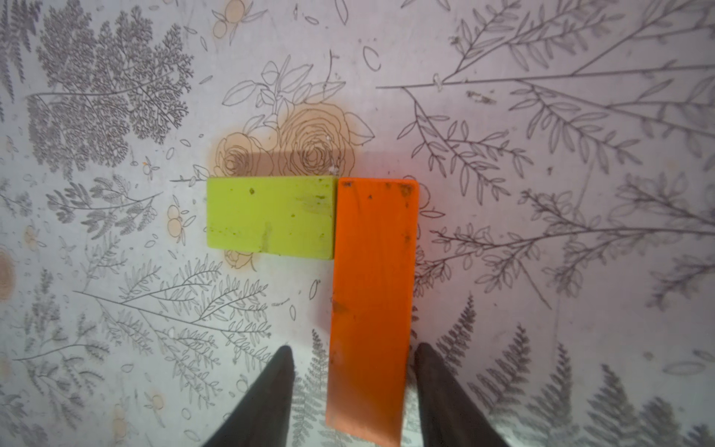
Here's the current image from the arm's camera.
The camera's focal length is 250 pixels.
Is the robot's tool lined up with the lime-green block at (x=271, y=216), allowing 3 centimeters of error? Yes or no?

No

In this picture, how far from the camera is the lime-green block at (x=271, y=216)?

10.1 centimeters

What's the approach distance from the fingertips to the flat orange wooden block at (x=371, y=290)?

0.5 centimeters

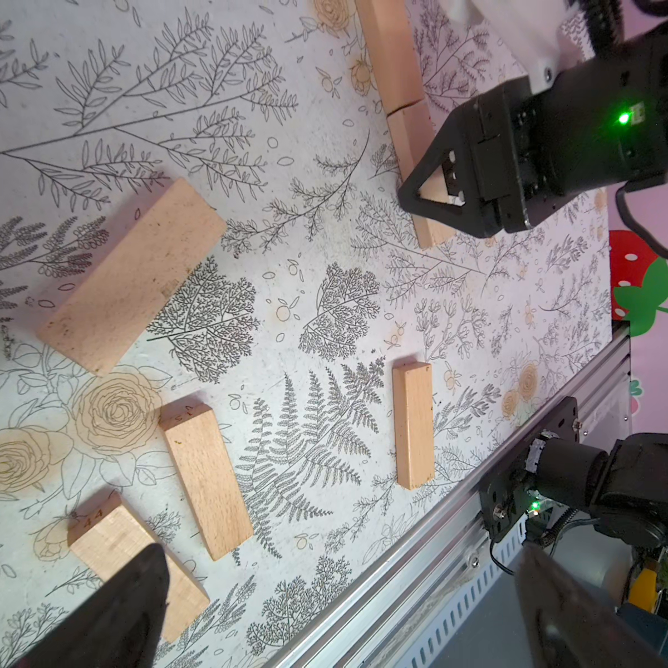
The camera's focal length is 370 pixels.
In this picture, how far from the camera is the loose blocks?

19.2 centimeters

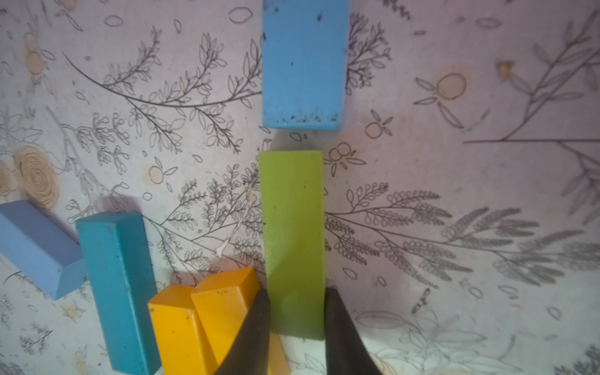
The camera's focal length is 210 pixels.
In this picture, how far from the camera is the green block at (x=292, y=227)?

8.1 centimeters

